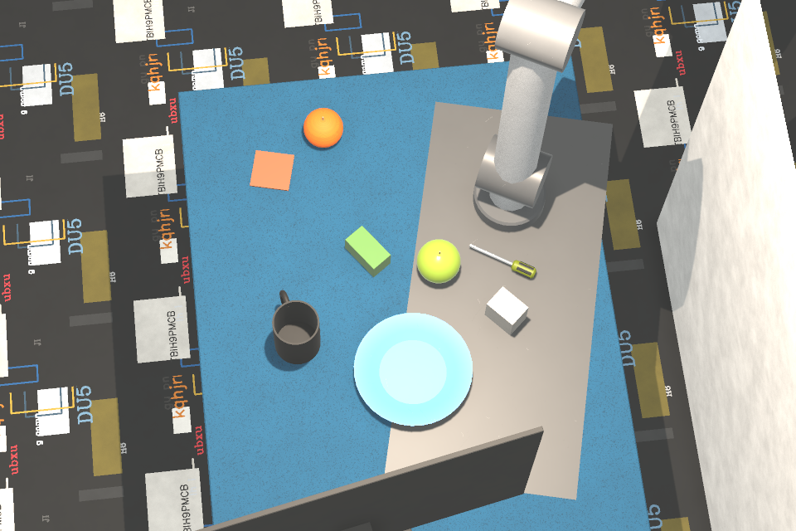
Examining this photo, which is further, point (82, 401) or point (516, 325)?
point (82, 401)

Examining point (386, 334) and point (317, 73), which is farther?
point (317, 73)

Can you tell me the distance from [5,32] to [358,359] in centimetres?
165.7

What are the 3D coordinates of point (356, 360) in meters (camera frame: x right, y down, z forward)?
(-0.069, 0.160, 3.140)

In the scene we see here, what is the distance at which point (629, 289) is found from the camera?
416.9 centimetres

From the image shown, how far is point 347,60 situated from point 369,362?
1.379 meters

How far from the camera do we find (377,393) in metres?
3.131

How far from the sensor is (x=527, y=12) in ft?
8.702

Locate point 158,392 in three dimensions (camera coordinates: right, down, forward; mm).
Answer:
(-521, 275, 4060)

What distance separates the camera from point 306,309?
3115 mm

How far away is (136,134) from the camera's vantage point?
4.285 meters

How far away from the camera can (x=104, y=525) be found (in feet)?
12.958

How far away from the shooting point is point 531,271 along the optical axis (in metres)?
3.206

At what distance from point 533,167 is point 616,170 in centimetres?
122.0

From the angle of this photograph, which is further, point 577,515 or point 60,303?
point 60,303

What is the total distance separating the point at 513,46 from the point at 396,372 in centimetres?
70.6

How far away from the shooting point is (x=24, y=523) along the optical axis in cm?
394.8

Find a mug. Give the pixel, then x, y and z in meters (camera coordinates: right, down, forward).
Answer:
(296, 330), at (-0.173, 0.111, 3.176)

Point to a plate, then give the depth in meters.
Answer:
(413, 369), 3.154 meters
